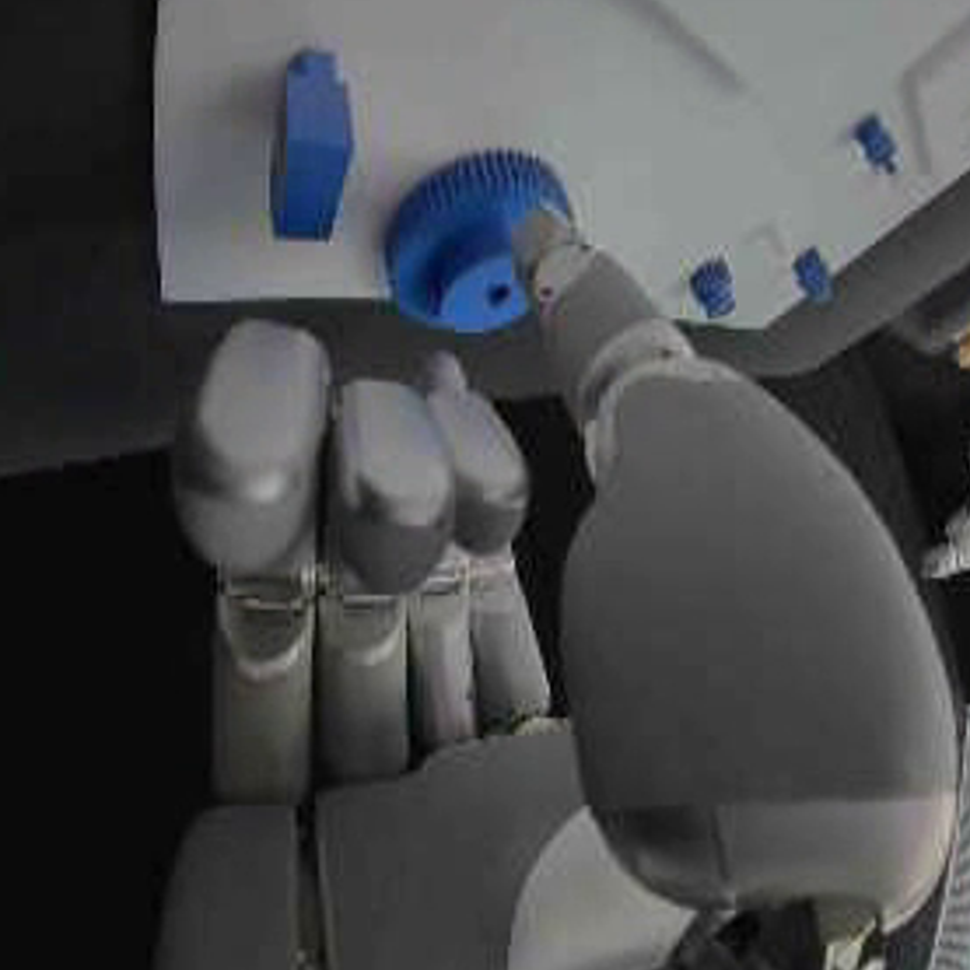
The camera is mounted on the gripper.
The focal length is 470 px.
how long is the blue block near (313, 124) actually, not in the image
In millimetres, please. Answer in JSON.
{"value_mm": 30}
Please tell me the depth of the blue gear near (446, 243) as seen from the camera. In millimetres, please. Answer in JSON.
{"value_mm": 125}
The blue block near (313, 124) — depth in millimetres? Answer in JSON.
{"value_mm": 68}
